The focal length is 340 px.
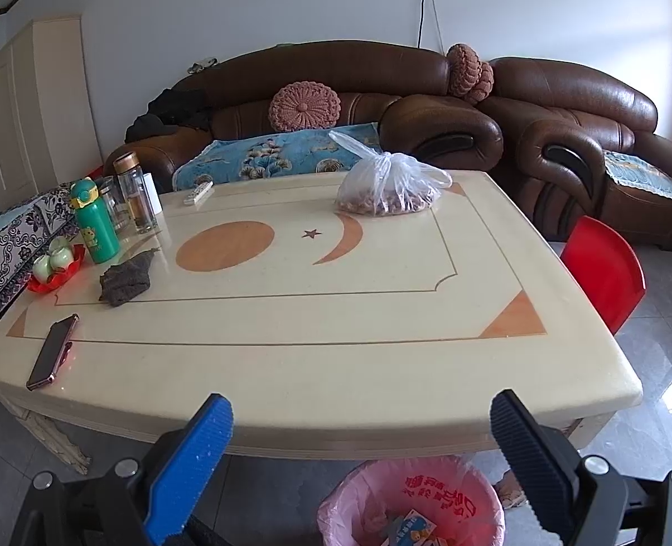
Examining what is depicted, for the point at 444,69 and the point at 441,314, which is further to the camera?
the point at 444,69

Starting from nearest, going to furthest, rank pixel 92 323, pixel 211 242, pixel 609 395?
pixel 609 395 → pixel 92 323 → pixel 211 242

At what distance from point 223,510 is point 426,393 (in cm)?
62.5

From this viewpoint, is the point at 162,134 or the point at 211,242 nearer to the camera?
the point at 211,242

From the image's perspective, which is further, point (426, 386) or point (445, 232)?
point (445, 232)

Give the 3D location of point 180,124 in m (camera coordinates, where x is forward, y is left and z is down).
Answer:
(1.621, 0.855, -0.822)

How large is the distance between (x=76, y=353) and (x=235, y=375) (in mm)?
317

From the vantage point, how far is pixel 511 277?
0.497 metres

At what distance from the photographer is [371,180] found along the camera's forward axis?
68.8cm

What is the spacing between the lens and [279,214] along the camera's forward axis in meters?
0.757

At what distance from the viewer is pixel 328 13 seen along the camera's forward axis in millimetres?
1648

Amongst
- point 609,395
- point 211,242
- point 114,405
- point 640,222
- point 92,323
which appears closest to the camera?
point 609,395

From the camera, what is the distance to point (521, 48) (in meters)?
1.594

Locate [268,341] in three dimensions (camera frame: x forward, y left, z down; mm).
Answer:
(432, 88, 86)

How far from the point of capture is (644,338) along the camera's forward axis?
2.854 feet

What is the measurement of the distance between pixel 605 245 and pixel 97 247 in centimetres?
113.8

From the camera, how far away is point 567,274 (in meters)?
0.492

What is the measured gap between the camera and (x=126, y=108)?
2.039m

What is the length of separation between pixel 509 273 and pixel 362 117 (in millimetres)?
1410

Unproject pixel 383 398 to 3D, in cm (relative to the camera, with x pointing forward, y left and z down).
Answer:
(34.5, -4.9, 13.3)

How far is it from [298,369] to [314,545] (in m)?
0.487

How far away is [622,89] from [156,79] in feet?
10.324

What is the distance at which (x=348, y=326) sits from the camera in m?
0.442
